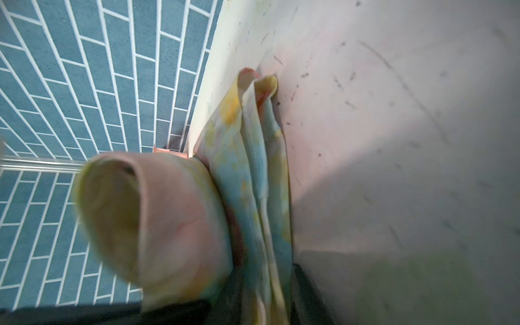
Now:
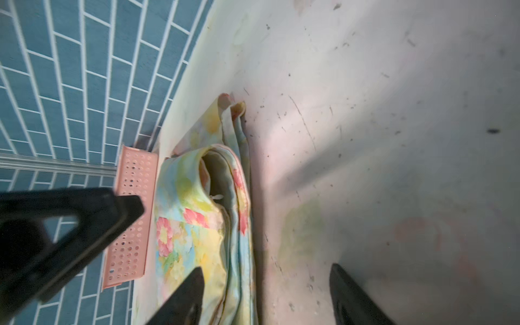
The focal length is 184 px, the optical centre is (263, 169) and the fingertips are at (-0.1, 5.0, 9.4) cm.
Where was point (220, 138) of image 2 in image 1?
[238, 129]
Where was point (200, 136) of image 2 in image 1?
[216, 129]
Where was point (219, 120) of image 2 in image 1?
[239, 104]
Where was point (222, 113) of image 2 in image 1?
[243, 94]
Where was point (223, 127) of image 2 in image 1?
[243, 113]
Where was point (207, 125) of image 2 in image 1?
[225, 113]
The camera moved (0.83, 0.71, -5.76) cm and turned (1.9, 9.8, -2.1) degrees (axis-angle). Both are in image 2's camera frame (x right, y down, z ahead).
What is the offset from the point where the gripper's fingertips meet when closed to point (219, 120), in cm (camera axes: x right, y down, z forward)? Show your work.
Same point in image 1: (239, 104)
Lens distortion: small
Corrected for the turn = (239, 104) rotated by (-1.9, -9.8, 2.1) degrees = (209, 107)
Shift in y = 107 - 120 = -13 px
Pixels from centre = 107 - 169 = -62 px
Depth = (focal length * move down - pixels from centre * move ahead) / shift = (184 * 0.71 - (-62) * (-5.76)) / (-13) = (130.64 - 357.12) / (-13) = -226.48 / (-13) = 17.4 cm
Right of the camera ≈ -4.2 cm
Down from the camera ≈ -4.4 cm
From the fingertips = (right, down, depth) - fingertips = (-4.2, -4.4, 17.4) - (-0.1, 5.0, 9.4) = (-4.1, -9.4, 8.0) cm
Between the fingers? no
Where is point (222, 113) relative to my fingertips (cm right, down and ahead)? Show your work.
Same point in image 1: (243, 94)
Lens distortion: small
Corrected for the turn = (243, 94) rotated by (-1.9, -9.8, 2.1) degrees = (213, 97)
Shift in y = 97 - 113 = -16 px
Pixels from centre = 97 - 169 = -72 px
Depth = (focal length * move down - pixels from centre * move ahead) / shift = (184 * 0.71 - (-72) * (-5.76)) / (-16) = (130.64 - 414.72) / (-16) = -284.08 / (-16) = 17.8 cm
Right of the camera ≈ -4.0 cm
Down from the camera ≈ -5.1 cm
From the fingertips = (right, down, depth) - fingertips = (-4.0, -5.1, 17.8) - (-0.1, 5.0, 9.4) = (-3.9, -10.1, 8.4) cm
Between the fingers? no
